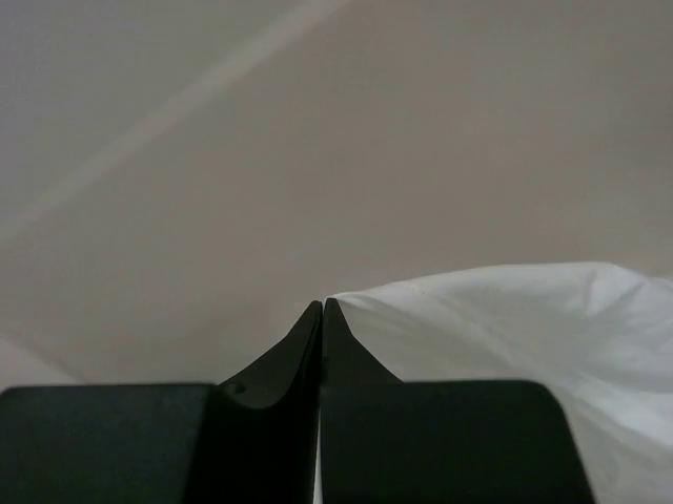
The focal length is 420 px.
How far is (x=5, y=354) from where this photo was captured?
2.549 feet

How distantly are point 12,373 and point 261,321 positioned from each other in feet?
1.85

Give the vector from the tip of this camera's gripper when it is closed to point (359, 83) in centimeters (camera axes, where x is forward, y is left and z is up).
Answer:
(26.5, -2.6, 19.3)

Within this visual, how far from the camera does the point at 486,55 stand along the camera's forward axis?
1.282 feet

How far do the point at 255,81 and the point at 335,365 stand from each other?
1.300 feet

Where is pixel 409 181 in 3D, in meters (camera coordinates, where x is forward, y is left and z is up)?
(0.487, -0.084, 0.088)

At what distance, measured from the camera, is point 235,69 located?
0.43 meters

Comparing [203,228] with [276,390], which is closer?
[276,390]

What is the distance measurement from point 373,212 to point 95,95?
336mm

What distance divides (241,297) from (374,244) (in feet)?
0.76

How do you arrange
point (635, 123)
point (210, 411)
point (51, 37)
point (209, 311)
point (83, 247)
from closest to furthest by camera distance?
point (210, 411) → point (51, 37) → point (635, 123) → point (83, 247) → point (209, 311)

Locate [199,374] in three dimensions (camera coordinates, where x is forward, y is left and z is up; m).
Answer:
(0.796, 0.268, -0.229)

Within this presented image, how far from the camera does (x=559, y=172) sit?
18.55 inches

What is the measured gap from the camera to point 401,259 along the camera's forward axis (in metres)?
0.57

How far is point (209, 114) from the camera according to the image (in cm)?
44.5

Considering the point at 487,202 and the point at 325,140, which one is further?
the point at 487,202

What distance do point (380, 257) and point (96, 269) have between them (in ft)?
1.38

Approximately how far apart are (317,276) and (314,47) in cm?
31.0

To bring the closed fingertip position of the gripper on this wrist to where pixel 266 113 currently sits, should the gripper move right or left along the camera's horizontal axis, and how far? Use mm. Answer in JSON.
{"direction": "left", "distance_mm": 72}

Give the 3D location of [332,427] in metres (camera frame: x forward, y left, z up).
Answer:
(0.032, 0.000, -0.013)

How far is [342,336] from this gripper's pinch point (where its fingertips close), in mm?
42

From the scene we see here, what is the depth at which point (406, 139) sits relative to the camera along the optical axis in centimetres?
45.2

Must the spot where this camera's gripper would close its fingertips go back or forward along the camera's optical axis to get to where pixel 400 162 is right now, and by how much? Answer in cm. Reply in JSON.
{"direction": "forward", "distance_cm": 32.2}

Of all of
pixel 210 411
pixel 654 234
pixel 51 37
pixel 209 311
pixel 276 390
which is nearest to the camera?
pixel 210 411

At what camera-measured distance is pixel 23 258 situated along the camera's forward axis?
603 millimetres

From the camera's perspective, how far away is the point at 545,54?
387 millimetres

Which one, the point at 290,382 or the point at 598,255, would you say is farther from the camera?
the point at 598,255
